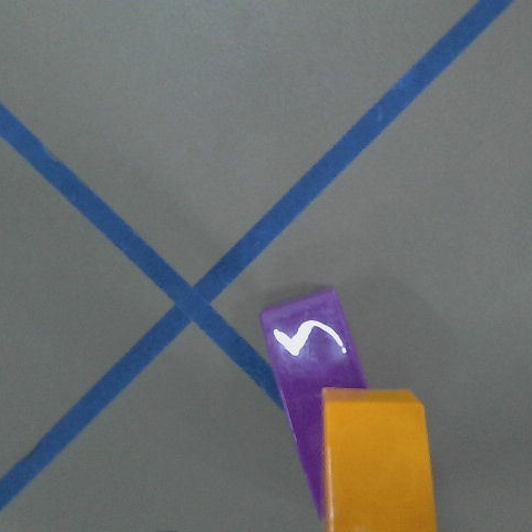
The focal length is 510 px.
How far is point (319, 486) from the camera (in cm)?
18.8
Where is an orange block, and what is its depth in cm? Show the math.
Location: (377, 459)
Edges: (325, 461), (429, 458)
Size in pixels = √((429 - 325)² + (461 - 458)²) = 104 px
Real size ≈ 2.9 cm
Distance from the camera = focal length · real size / size in pixels = 510 · 2.9 / 104 = 14.2 cm
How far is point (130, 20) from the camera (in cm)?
20.8
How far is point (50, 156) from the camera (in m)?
0.21
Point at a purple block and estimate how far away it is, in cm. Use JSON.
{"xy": [306, 331], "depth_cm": 19.0}
